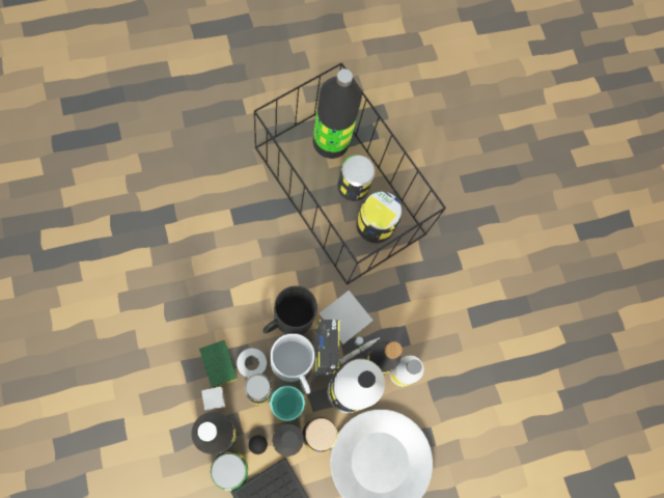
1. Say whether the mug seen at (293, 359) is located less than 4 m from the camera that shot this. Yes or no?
yes
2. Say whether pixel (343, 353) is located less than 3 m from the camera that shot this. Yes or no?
yes
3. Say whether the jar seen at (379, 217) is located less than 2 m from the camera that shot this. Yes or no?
yes
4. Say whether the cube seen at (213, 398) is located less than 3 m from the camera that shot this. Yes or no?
yes
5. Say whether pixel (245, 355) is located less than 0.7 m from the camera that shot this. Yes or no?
no
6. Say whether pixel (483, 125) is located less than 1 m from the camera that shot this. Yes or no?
no
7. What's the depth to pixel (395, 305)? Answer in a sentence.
Its depth is about 1.59 m.
